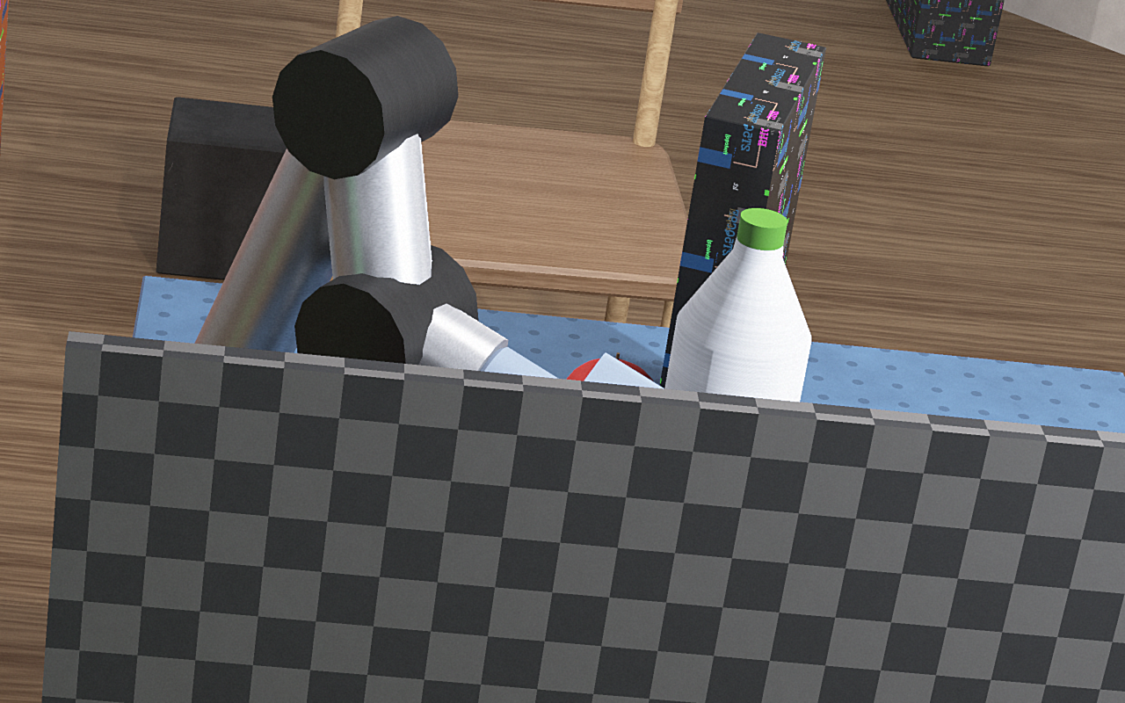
[request] Depth reading at the point at (x=695, y=193)?
[reply] roughly 6.6 feet
[request] If I'm looking through this camera, how far away is the point at (x=414, y=190)?
[reply] roughly 5.9 feet
[request] Please give distance of the point at (x=580, y=373) from the point at (x=325, y=310).
[reply] roughly 1.4 feet
[request] What's the distance from my viewpoint to the point at (x=1106, y=391)?
[reply] roughly 7.9 feet
[request] Seen from the camera, which is farther off, the point at (x=632, y=366) or the point at (x=325, y=310)?
[reply] the point at (x=632, y=366)
[request] how far is the point at (x=1106, y=391) from the point at (x=632, y=366) in real life
[reply] roughly 1.5 feet
